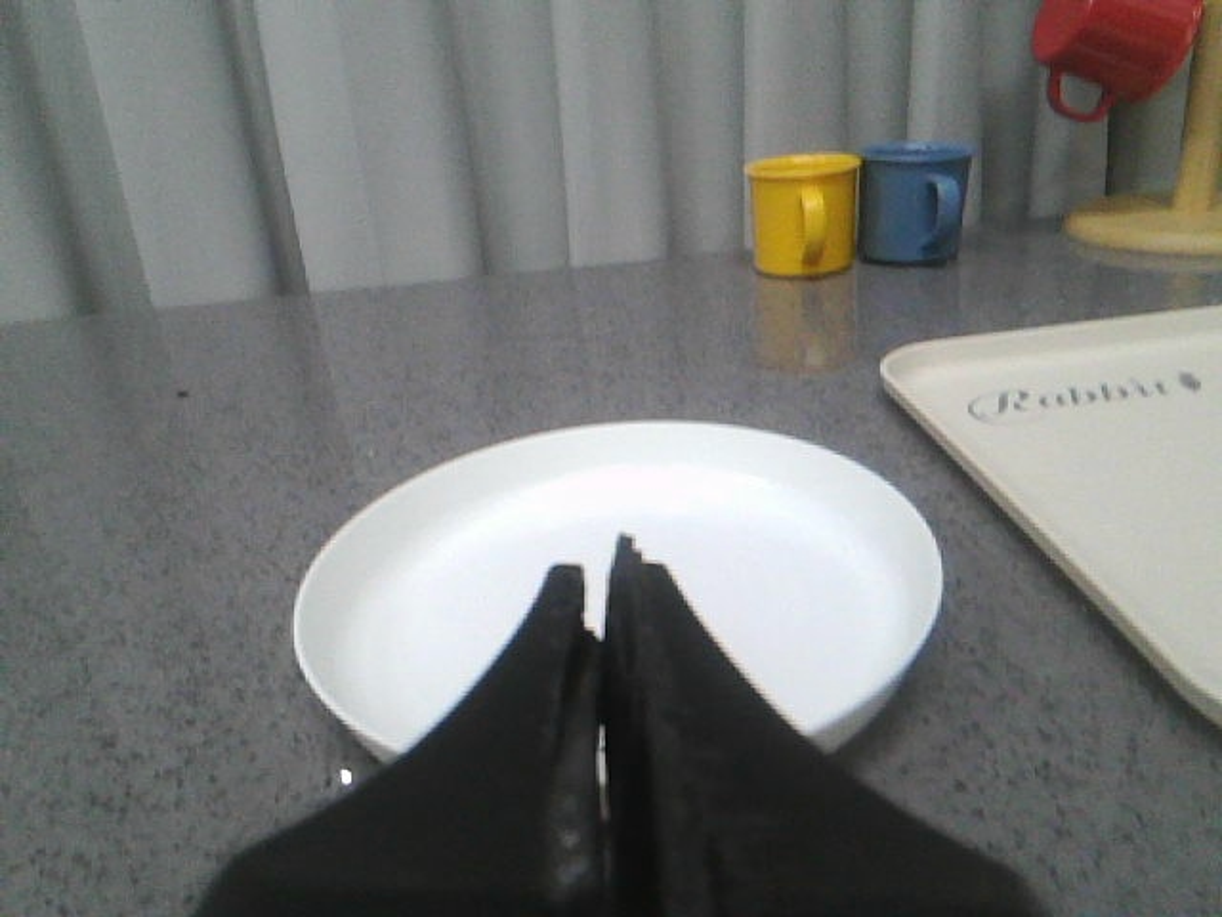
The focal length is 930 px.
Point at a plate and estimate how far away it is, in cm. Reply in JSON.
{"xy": [804, 562], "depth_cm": 29.8}
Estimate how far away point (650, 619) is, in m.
0.101
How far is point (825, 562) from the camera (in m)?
0.296
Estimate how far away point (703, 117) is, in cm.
69.5
